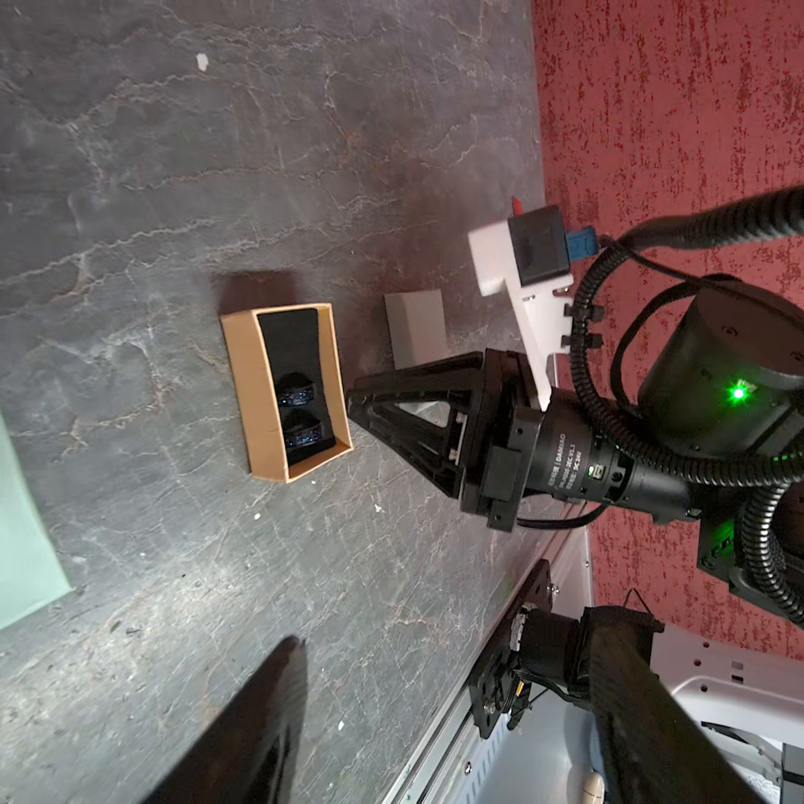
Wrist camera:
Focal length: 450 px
1. I need to point straight at the box near (274, 336). How much left/right, how much up/down (millimetres)?
87 to the left, 13 up
2. how far till the fingertips are even with the box near (274, 336)
Use millimetres. Just the number.
151
